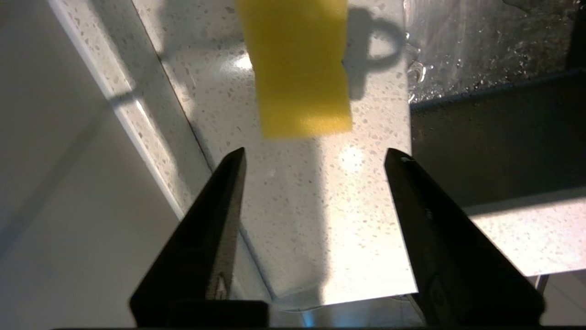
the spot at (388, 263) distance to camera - 29.6 cm
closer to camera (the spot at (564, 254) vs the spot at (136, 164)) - the spot at (136, 164)
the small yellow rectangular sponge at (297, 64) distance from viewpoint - 17.1 cm
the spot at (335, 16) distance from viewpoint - 15.7 cm
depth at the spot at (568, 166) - 27.9 cm
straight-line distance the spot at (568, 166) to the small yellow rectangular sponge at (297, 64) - 28.1 cm
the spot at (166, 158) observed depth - 18.1 cm
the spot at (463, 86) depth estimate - 40.7 cm
